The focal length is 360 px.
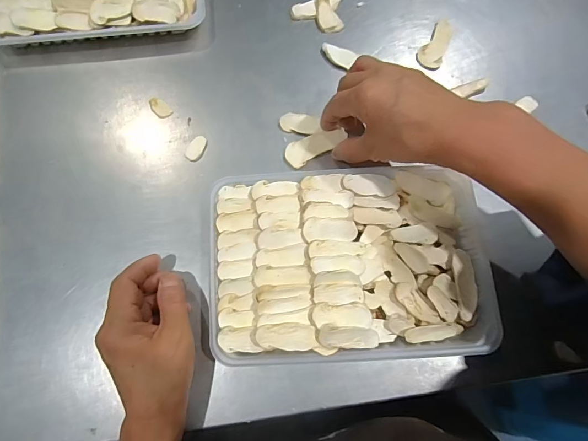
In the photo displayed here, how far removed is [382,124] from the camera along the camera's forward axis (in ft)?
0.924

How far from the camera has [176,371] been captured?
0.258 m

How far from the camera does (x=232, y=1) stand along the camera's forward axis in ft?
1.325

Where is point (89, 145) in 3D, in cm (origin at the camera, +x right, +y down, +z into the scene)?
(-21.7, -8.0, 36.8)

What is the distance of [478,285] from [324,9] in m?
0.319

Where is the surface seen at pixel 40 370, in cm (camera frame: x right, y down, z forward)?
(-21.9, 12.9, 29.6)

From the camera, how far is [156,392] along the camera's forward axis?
247 millimetres

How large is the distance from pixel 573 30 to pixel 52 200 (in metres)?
0.558

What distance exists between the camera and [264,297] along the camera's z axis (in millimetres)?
290

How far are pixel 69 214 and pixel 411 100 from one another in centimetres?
32.1

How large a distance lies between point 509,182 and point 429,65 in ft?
0.635

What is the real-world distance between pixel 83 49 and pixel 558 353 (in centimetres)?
55.0

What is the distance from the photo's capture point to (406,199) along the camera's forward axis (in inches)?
13.13

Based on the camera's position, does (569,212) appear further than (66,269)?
No

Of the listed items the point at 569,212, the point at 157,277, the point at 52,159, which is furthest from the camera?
the point at 52,159

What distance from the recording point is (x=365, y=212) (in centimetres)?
32.7

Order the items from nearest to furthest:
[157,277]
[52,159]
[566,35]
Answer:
[157,277] → [52,159] → [566,35]

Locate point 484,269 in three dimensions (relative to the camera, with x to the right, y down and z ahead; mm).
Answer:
(159, 42, 320)

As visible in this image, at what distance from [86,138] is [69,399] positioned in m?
0.254

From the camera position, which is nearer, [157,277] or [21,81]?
[157,277]

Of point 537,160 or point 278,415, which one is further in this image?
point 278,415

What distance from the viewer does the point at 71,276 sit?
0.318 meters

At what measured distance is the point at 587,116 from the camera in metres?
0.383
